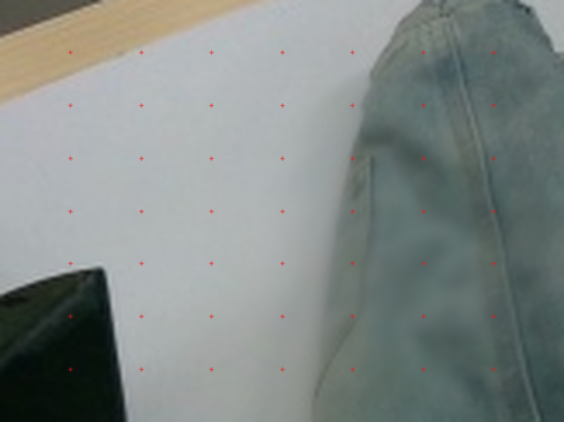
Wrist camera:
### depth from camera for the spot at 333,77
0.459 m

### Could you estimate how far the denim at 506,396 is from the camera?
0.225 m

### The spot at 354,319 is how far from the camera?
0.260 m

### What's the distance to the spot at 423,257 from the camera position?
0.271 m

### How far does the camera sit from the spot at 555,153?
0.251 m

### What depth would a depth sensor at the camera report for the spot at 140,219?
0.386 m

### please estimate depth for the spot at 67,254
0.374 m

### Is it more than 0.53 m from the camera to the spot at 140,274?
No

